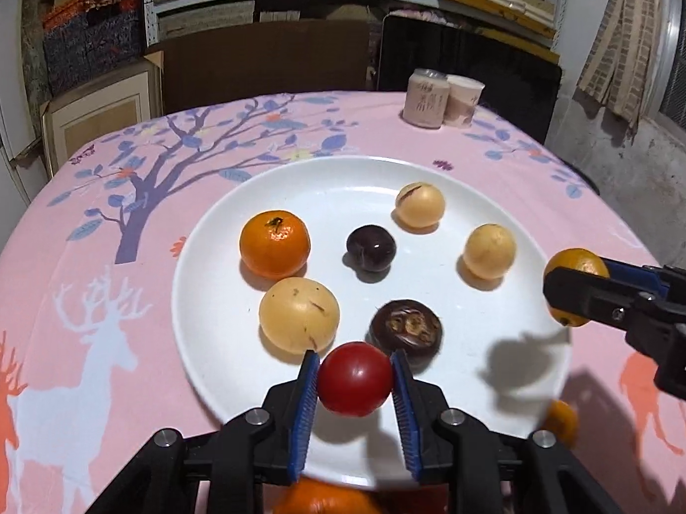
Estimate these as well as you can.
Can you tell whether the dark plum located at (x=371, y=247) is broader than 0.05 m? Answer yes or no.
No.

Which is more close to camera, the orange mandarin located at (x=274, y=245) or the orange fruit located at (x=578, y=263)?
orange fruit

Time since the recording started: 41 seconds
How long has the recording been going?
The recording has been going for 41 seconds.

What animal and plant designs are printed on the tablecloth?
Deer, a tree, leaves and flowers.

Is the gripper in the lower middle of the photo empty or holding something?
It is holding a shiny red round item between its jaws.

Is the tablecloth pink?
Yes, the tablecloth is mostly pink.

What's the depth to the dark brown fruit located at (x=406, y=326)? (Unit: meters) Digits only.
0.159

